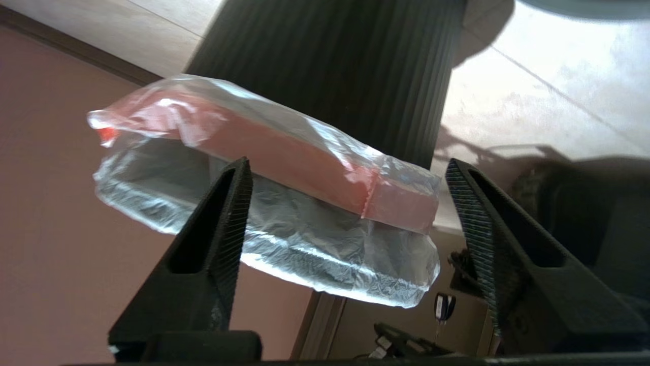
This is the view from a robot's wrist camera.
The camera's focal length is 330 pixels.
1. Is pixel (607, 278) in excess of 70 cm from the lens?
nope
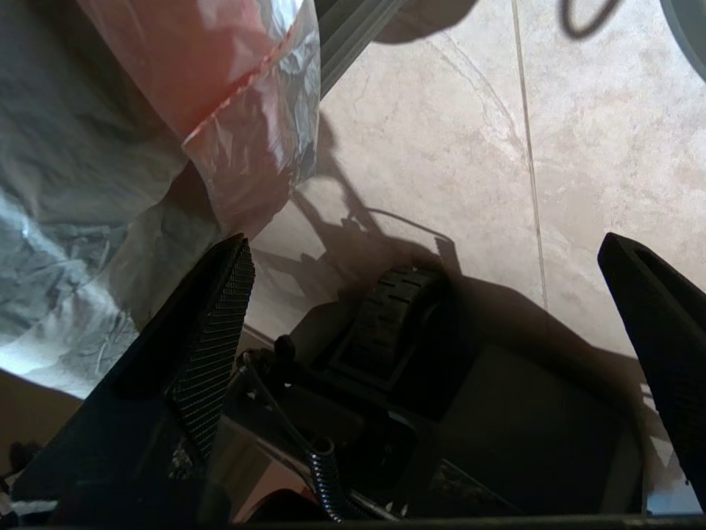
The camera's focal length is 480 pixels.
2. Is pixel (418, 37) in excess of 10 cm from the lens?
yep
